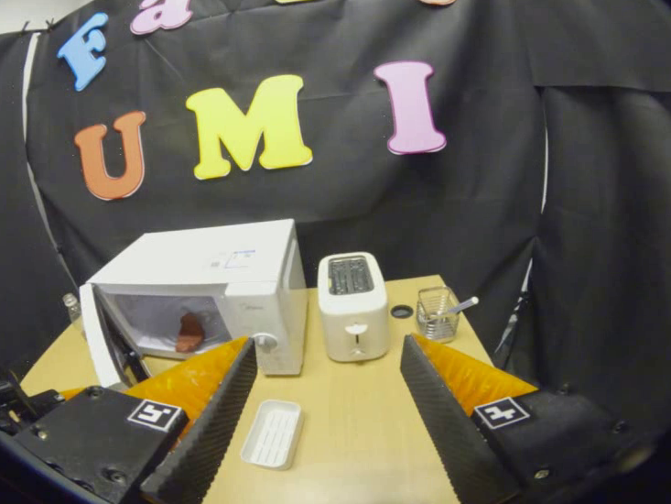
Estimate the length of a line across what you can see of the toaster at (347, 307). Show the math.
Physical size: about 12.0 cm
Edges: (319, 310), (387, 304)
Apparent size = sqrt((387 - 319)^2 + (310 - 304)^2) = 68 px
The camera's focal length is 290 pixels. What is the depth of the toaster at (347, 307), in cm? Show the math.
Depth = focal length * physical size / apparent size = 290 * 12.0 / 68 = 51.2 cm
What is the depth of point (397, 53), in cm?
70.4
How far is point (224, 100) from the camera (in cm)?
77.7
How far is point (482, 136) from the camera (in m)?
0.76
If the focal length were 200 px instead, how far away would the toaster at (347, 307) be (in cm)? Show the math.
Depth = focal length * physical size / apparent size = 200 * 12.0 / 68 = 35.3 cm
